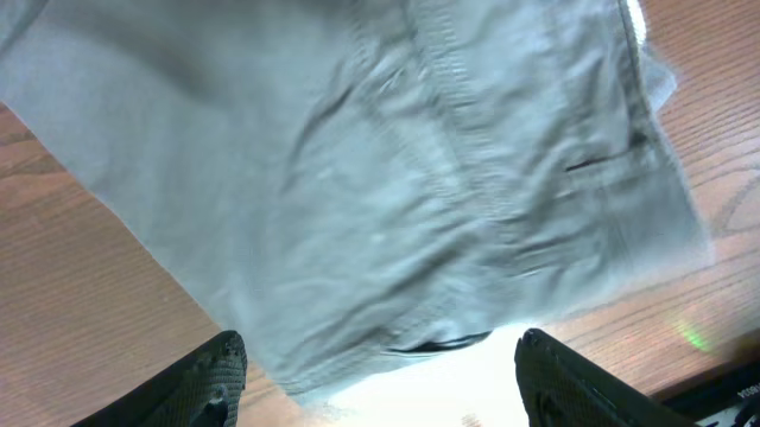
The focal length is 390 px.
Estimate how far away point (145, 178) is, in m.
0.203
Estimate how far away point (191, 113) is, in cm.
19.5
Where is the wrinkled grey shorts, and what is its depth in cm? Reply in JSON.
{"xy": [384, 165], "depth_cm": 22.4}
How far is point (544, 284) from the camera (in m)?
0.281
